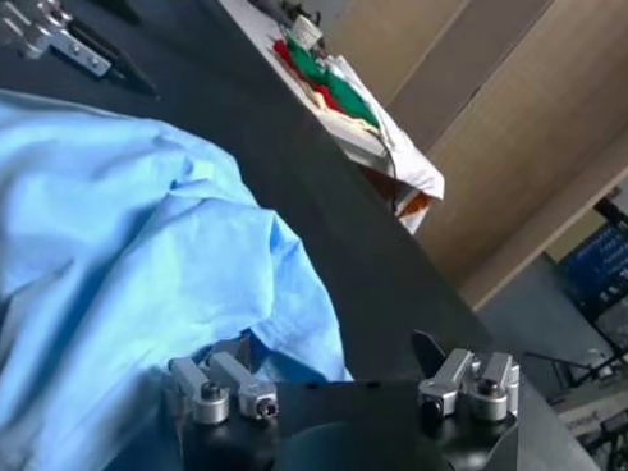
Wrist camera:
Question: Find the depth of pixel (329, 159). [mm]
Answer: 618 mm

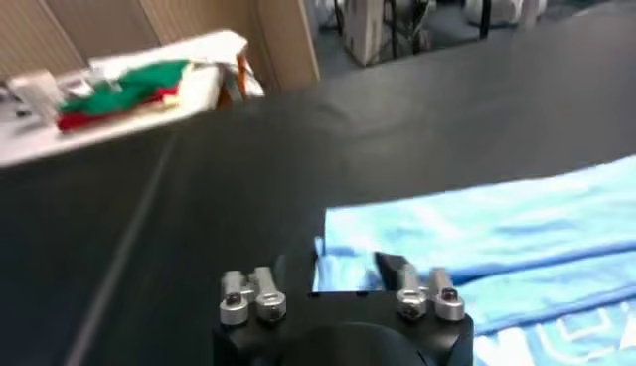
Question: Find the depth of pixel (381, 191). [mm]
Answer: 321 mm

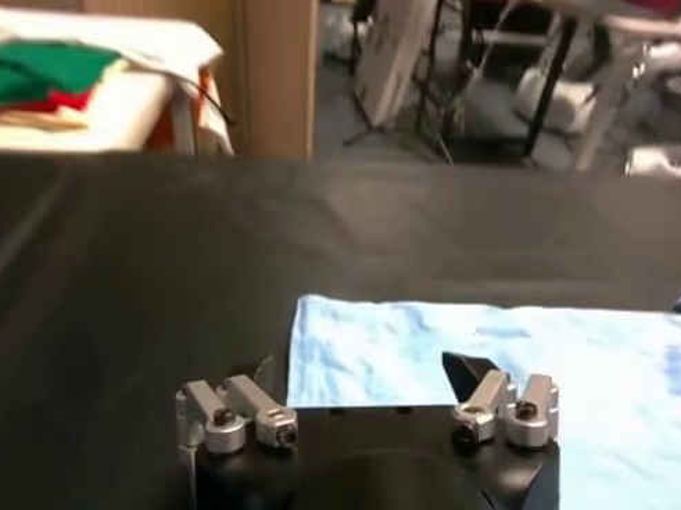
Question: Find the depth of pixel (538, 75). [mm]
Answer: 2748 mm

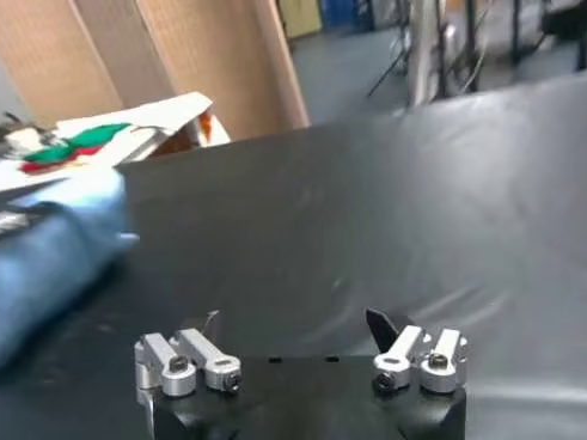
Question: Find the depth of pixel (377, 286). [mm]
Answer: 321 mm

